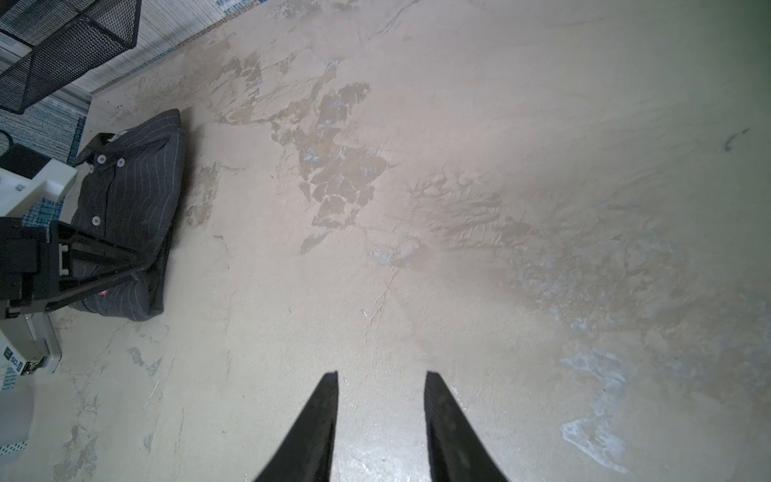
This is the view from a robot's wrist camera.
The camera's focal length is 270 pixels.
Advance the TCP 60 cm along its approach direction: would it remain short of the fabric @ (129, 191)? no
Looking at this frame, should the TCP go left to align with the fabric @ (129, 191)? yes
